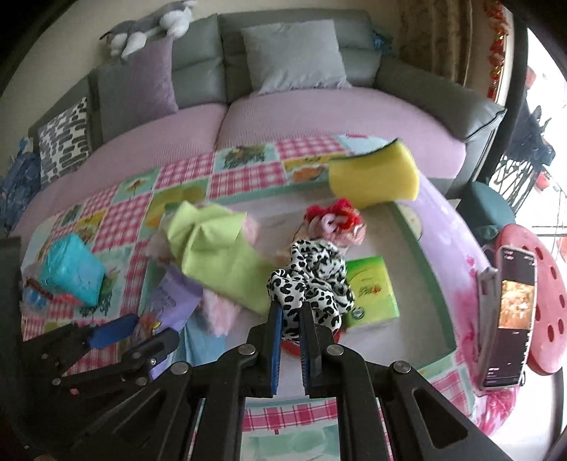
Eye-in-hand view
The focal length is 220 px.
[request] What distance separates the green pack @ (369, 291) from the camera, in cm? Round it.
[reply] approximately 18 cm
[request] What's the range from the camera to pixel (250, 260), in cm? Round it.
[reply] approximately 21 cm
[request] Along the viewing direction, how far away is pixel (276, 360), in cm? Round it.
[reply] approximately 8 cm
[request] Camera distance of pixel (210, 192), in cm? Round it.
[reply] approximately 33 cm
